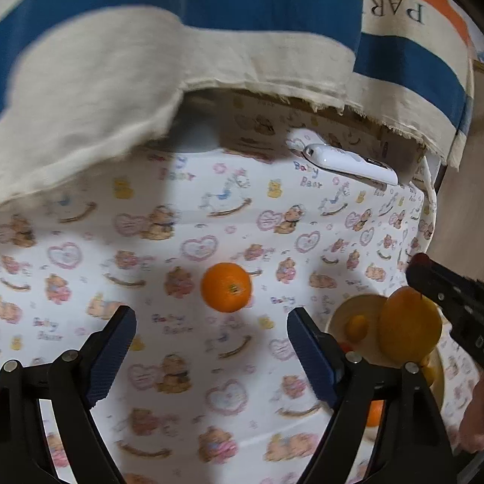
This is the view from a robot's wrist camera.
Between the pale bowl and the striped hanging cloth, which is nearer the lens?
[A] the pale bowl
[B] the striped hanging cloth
[B]
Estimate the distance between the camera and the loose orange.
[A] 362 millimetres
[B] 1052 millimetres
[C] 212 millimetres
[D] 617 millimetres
[C]
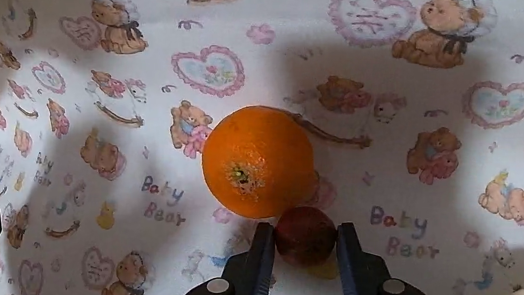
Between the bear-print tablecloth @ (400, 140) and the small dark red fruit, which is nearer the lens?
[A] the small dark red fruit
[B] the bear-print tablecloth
[A]
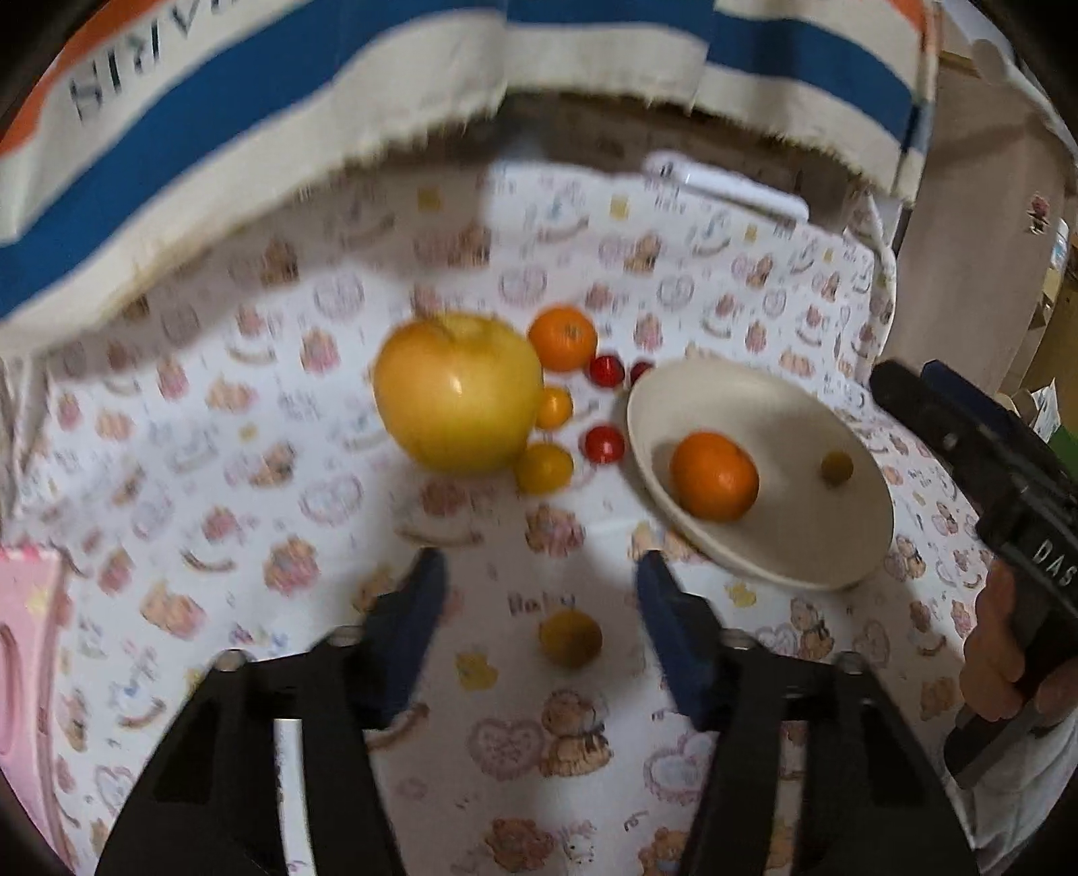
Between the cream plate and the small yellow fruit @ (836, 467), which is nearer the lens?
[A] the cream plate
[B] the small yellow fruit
[B]
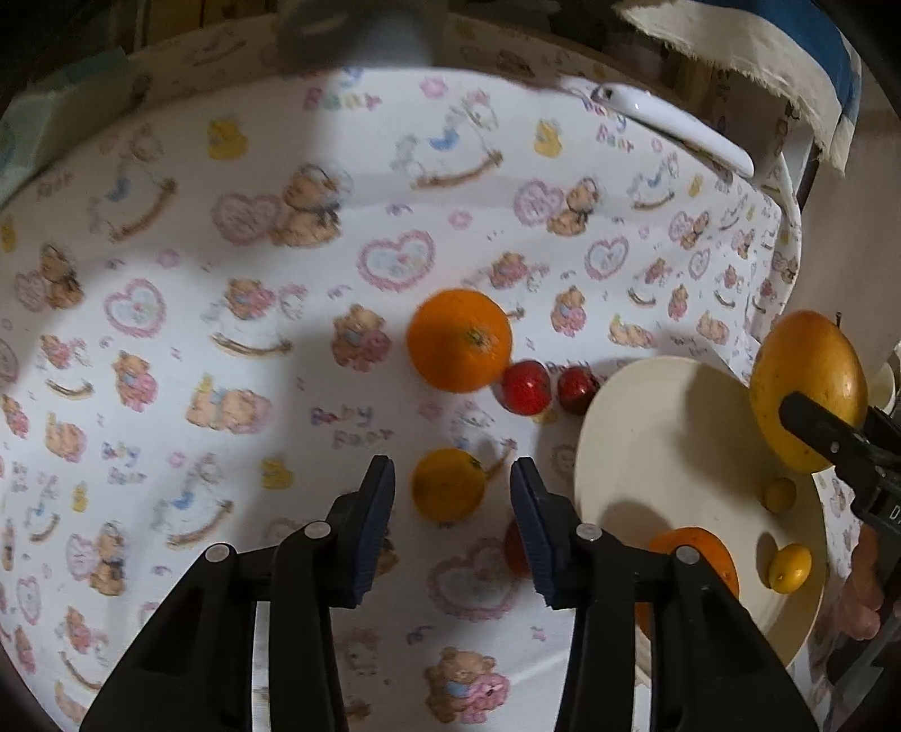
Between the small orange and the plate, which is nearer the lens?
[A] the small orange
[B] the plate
[A]
